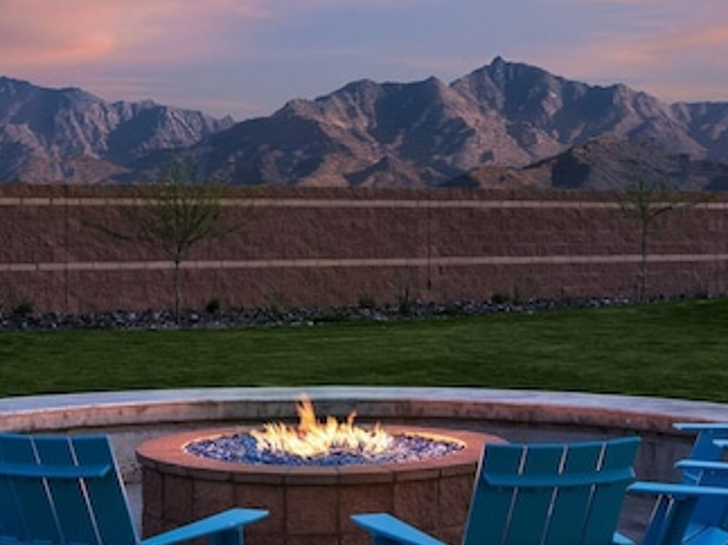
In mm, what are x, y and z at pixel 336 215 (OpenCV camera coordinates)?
(-652, -1385, 34818)

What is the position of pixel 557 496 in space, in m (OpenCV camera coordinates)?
(0.68, 0.79, 5.14)

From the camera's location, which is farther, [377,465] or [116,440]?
[116,440]

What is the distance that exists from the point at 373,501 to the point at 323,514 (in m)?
0.25

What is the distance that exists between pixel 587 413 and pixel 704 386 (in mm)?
6959

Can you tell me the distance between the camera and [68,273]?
31.1 metres

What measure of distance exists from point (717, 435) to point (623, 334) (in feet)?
50.2

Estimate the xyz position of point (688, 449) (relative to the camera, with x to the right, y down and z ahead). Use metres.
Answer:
(1.98, 1.08, 8.85)

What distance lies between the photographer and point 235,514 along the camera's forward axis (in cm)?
575

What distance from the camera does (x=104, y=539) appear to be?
522 centimetres

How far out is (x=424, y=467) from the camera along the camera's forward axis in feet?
23.6

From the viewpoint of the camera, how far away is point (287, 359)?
19.5 meters

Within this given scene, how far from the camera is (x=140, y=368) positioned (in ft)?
60.7

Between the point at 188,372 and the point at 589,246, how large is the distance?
895 inches

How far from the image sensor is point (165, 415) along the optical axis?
9902mm

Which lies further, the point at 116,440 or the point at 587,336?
the point at 587,336

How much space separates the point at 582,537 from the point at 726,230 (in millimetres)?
37777

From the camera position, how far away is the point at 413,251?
35.7 meters

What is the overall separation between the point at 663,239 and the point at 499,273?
19.8ft

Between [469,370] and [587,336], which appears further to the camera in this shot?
[587,336]

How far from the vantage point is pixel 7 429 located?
9.06 meters

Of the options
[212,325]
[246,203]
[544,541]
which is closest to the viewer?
[544,541]

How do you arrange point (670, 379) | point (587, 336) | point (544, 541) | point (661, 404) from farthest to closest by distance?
point (587, 336) → point (670, 379) → point (661, 404) → point (544, 541)
